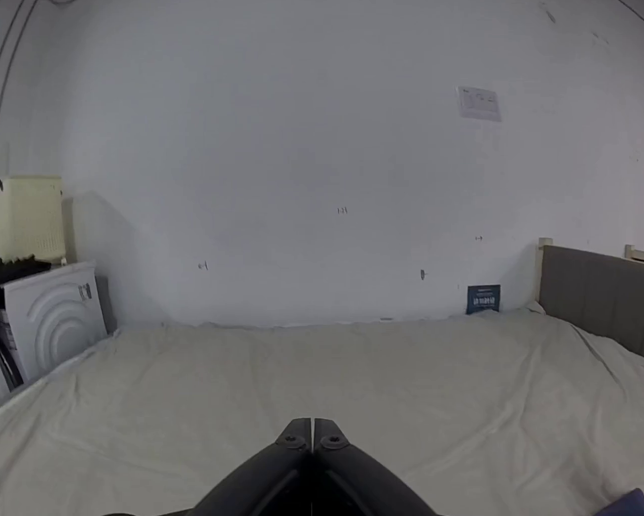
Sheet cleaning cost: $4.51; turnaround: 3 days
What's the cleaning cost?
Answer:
$4.51
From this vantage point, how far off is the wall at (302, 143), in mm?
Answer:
1157 mm
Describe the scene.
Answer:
A black two-fingered gripper points toward a broad surface covered with a wrinkled, light-coloured sheet. Behind it is a plain pale wall with a few small marks and a paper stuck on it. A grey padded panel stands on the right, and white and cream objects are on the left.
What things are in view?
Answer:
A pale wall with a paper on it, a large light sheet, a grey padded panel, a small dark blue card, white and cream objects on the left, and a black gripper.
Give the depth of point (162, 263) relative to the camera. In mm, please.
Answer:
1244 mm
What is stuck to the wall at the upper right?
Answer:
A sheet of paper
